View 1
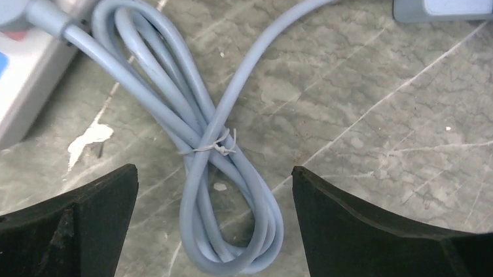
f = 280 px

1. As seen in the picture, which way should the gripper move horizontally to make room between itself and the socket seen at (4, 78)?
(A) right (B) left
(A)
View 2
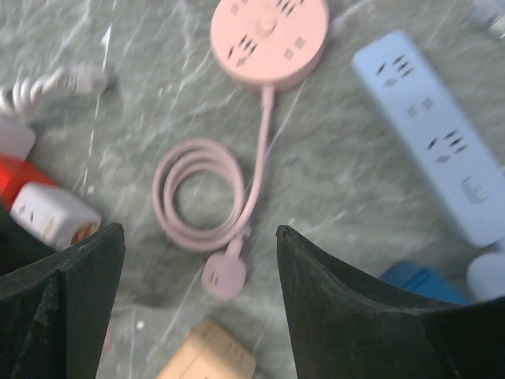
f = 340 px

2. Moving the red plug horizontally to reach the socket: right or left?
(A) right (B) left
(A)
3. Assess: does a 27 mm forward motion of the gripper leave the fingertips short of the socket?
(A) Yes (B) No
(A)
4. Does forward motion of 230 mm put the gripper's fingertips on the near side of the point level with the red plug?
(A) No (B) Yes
(A)
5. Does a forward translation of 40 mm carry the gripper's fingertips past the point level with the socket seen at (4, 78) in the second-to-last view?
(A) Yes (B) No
(A)
